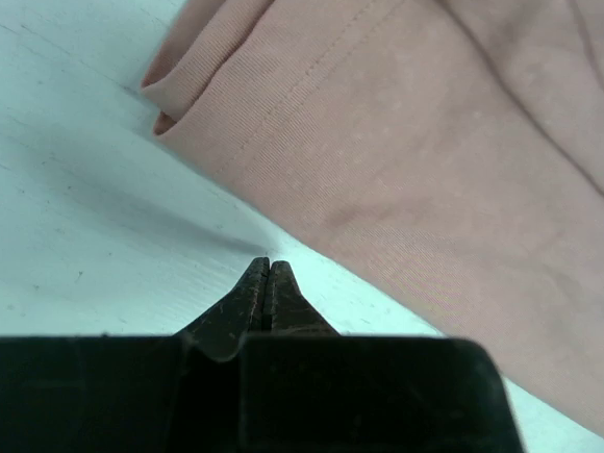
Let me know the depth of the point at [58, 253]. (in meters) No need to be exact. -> 0.15 m, roughly.
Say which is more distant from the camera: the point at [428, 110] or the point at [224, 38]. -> That would be the point at [428, 110].
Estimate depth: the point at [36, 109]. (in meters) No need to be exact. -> It's about 0.12 m away.
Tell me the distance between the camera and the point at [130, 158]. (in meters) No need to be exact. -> I'd say 0.13 m.
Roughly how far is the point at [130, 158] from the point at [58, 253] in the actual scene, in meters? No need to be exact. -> About 0.05 m, straight-line.
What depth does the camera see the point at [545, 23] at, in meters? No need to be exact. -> Maybe 0.12 m.
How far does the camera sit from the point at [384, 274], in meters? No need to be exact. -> Depth: 0.16 m.
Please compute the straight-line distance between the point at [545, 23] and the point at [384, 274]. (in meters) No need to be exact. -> Around 0.10 m.
